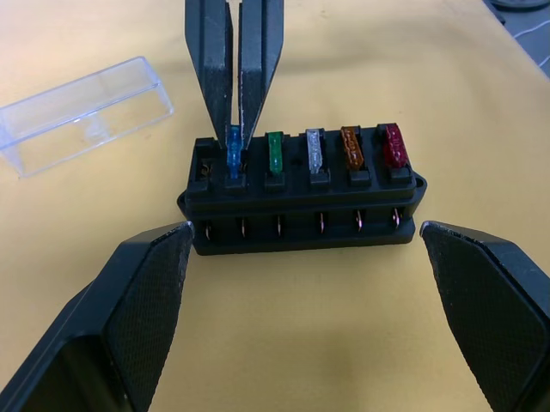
Query: At which pixel can you see a blue fuse, and how far away, in centimetres? Not visible? Then just say "missing".
Result: (x=232, y=154), 13.3 cm
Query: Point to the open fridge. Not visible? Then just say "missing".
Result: missing
Query: checking depth order, the surface at (x=235, y=233) or the surface at (x=443, y=245) nearer the camera?
Result: the surface at (x=443, y=245)
